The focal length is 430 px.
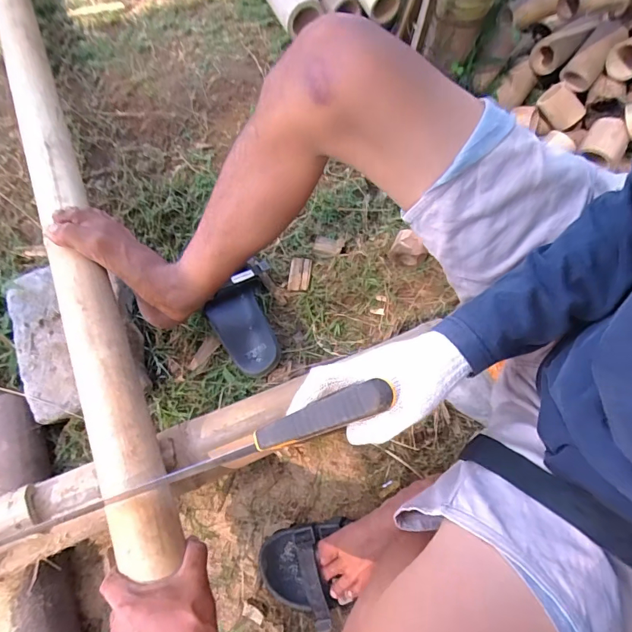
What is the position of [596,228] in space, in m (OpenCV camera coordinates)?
(0.242, -0.075, 0.371)

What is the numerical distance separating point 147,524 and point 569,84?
1.039m

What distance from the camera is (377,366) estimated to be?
1.272ft

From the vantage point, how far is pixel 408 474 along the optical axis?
2.225 feet

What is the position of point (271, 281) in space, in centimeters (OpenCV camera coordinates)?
(-8.4, -6.5, 82.3)

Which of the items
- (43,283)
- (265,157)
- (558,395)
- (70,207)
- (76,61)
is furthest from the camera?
(76,61)

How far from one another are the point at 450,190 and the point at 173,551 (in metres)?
0.473

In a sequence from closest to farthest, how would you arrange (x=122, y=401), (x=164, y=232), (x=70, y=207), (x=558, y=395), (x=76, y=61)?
(x=558, y=395), (x=122, y=401), (x=70, y=207), (x=164, y=232), (x=76, y=61)

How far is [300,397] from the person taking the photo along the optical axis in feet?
1.244

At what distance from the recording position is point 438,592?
28.8 centimetres

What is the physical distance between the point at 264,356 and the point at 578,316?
1.633ft

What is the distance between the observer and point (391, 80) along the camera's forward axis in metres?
0.358

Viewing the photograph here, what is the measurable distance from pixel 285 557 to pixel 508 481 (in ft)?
1.313

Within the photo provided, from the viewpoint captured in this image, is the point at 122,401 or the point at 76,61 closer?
the point at 122,401

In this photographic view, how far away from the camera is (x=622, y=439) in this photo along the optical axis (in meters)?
0.263

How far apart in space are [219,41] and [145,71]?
171mm

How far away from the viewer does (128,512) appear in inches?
18.22

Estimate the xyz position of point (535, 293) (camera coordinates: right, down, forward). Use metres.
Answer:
(0.189, -0.020, 0.371)

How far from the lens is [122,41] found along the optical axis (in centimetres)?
93.7

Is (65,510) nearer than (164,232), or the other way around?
(65,510)

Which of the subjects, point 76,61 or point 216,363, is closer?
point 216,363

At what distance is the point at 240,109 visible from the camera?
88.0 cm

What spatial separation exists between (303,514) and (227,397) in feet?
0.735
